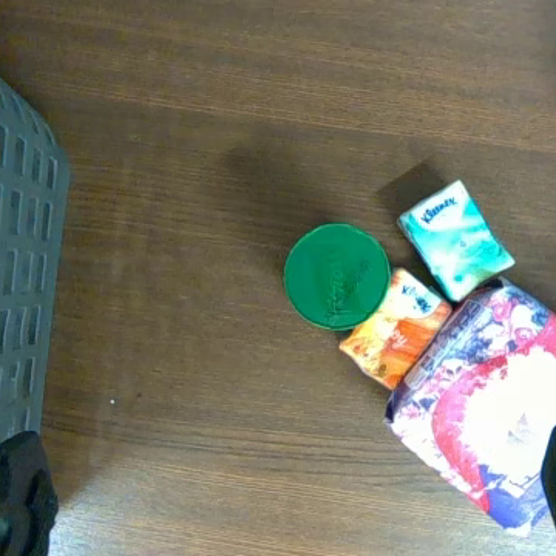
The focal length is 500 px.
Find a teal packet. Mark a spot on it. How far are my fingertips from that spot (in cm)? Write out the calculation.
Where the fingertips would meet: pixel (295, 456), depth ≈ 9.5 cm
Teal packet: pixel (444, 224), depth ≈ 36.1 cm
Forward = object depth − fingertip depth = 36.1 − 9.5 = 26.6 cm
Right of the fingertips ≈ 10.4 cm
Down from the fingertips ≈ -7.3 cm
Straight-line distance = √(forward² + right² + down²) = √(26.6² + 10.4² + (-7.3)²) = 29.5 cm
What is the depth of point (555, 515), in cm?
9.2
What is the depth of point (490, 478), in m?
0.327
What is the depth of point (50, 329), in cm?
39.9
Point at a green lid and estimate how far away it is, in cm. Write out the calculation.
Location: (337, 269)
Opposite edges: (291, 253), (382, 299)
Size in the image = √((382 − 291)² + (299 − 253)²) = 102 px
Physical size ≈ 6.3 cm
Depth = focal length × physical size ÷ size in the image = 500 × 6.3 ÷ 102 = 30.9 cm
